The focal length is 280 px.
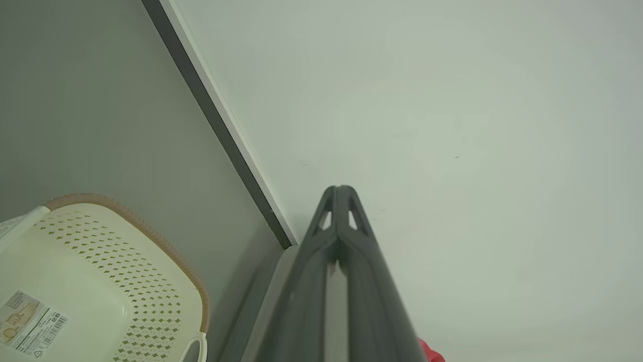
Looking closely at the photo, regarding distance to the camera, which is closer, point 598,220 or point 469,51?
point 469,51

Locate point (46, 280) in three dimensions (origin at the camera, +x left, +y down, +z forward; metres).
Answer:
(0.381, 0.138, 0.374)

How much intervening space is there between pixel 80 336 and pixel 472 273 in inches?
37.97

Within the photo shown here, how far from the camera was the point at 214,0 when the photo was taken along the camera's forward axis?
1.751 ft

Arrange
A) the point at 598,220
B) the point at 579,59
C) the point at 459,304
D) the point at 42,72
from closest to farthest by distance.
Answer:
the point at 42,72, the point at 579,59, the point at 598,220, the point at 459,304

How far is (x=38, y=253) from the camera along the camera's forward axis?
0.363 metres

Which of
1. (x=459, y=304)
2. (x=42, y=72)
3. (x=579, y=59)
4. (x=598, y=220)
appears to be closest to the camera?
(x=42, y=72)

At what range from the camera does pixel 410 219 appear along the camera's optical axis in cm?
77.4

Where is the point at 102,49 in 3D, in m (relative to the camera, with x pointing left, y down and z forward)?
(0.395, -0.238, 0.498)

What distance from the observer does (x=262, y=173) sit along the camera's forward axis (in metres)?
0.751

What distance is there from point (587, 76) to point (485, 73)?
20.5 cm

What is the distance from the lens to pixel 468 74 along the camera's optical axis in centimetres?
54.5

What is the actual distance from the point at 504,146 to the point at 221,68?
0.667 m

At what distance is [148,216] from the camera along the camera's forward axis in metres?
0.540

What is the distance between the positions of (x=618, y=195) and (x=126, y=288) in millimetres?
1069

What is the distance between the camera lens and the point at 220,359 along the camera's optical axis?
62.6 centimetres

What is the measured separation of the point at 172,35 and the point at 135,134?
0.728ft

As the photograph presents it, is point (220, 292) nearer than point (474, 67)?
No

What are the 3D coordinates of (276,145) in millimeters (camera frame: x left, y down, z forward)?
(111, -89, 697)

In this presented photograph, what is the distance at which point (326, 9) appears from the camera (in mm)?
518

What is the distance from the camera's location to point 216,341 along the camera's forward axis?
0.648 meters

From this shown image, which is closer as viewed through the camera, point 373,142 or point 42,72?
point 42,72

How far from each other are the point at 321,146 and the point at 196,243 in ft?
1.222
